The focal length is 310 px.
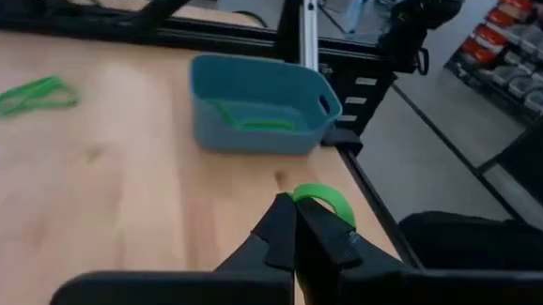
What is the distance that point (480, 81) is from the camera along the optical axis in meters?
2.949

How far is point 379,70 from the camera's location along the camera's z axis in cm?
56.9

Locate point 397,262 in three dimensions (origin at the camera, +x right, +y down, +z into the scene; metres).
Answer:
(0.026, 0.023, 0.063)

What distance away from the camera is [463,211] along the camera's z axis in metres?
1.623

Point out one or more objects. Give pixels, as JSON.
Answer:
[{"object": "green rubber band", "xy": [331, 199]}]

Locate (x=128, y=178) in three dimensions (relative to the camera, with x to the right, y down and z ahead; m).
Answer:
(-0.124, 0.023, 0.259)

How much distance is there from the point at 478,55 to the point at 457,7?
306.6cm

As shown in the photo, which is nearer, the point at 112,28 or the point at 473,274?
the point at 473,274

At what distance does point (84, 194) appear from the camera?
237mm

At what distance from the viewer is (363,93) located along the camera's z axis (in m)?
0.587

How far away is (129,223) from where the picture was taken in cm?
22.9

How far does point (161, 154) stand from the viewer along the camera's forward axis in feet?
0.951

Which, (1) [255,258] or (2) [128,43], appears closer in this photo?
(1) [255,258]

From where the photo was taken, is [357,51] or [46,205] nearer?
[46,205]

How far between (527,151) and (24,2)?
2398mm

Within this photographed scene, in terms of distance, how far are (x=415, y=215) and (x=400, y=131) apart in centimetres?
148.7

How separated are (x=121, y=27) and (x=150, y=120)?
175 millimetres

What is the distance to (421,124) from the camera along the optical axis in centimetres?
221.7
